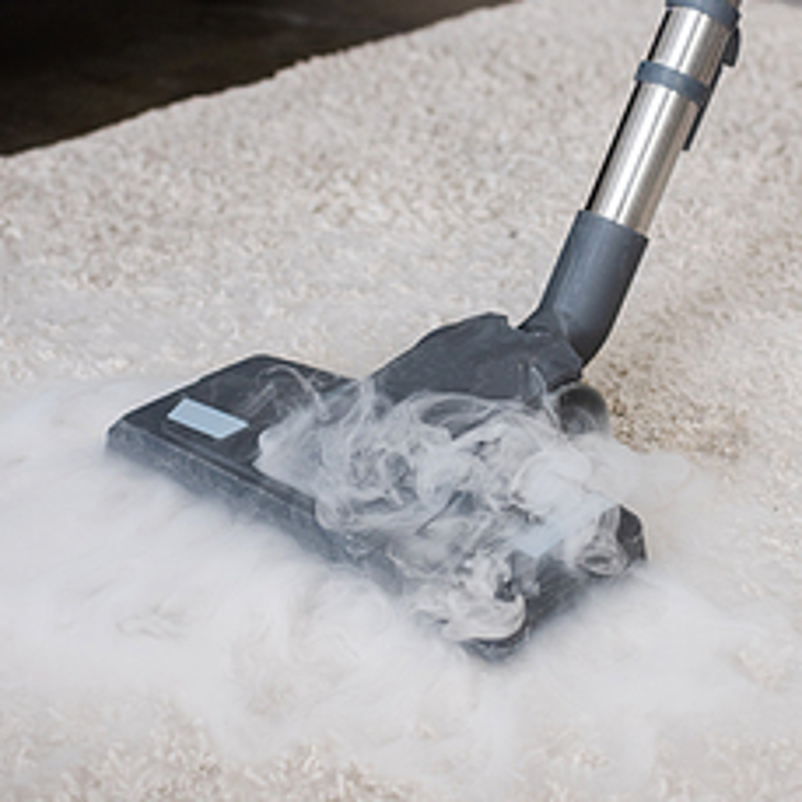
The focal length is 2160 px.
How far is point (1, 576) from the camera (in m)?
0.95
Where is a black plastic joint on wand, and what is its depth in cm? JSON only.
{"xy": [590, 281], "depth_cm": 101.6}
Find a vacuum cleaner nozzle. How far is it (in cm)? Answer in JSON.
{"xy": [383, 485], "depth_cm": 93.3}
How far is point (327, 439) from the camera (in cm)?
96.1
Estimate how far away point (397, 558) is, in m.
0.90
